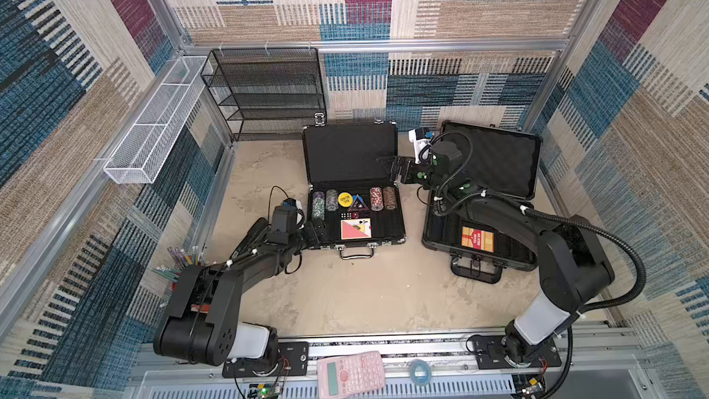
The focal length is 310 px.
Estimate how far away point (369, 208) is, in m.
0.990
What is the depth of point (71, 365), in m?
0.592
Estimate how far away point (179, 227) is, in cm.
93.4
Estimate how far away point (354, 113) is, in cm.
119.3
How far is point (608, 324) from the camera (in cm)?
82.6
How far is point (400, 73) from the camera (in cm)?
106.3
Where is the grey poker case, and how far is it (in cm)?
(478, 243), 90.4 cm
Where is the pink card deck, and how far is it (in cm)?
(351, 229), 94.5 cm
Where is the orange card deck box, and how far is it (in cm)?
(478, 239), 91.5 cm
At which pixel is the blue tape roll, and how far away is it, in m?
(420, 371), 0.739 m
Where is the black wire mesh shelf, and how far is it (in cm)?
(266, 91), 111.6 cm
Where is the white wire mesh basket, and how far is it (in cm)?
(138, 158), 71.3 cm
